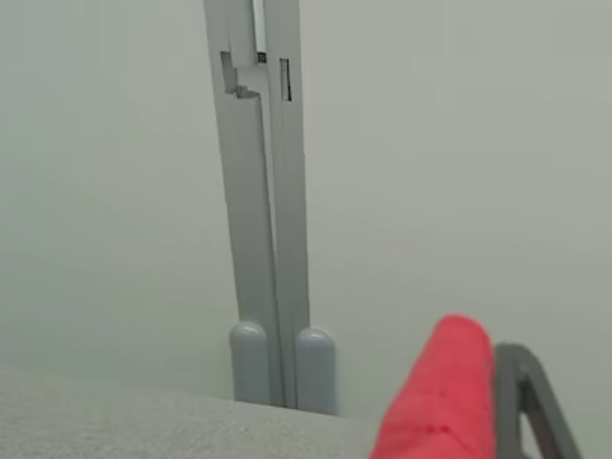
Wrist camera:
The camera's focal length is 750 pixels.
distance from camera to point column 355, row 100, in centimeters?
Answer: It's about 65.0 centimeters away.
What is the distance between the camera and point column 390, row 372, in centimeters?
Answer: Close to 74.8 centimeters.
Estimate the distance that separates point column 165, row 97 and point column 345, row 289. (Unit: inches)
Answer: Roughly 9.2 inches.
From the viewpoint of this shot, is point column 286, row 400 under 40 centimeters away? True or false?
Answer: false
